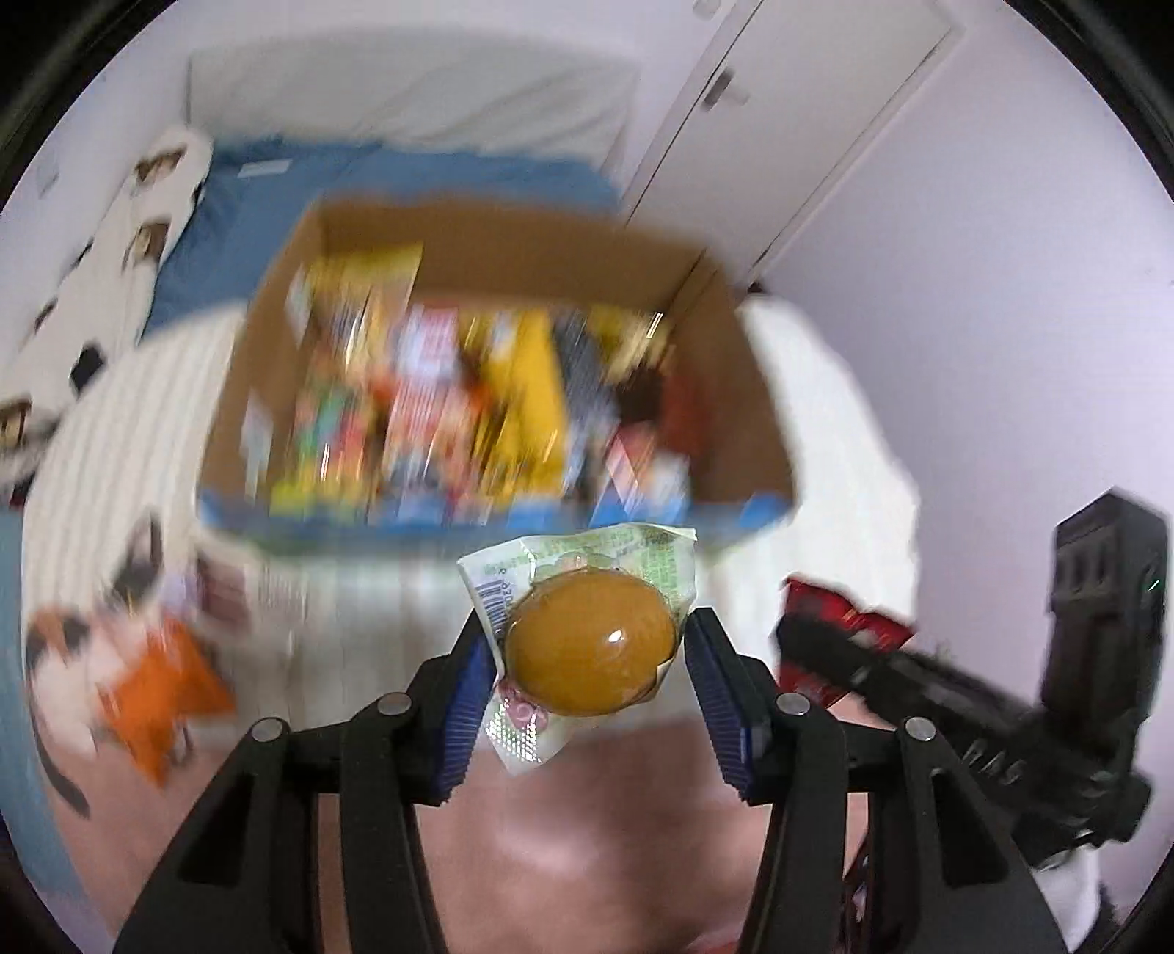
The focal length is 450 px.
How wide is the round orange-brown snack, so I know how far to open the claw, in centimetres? 4.2
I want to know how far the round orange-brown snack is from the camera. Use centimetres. 9.9
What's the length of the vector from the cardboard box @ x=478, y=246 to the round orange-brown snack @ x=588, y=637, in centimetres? 33.1
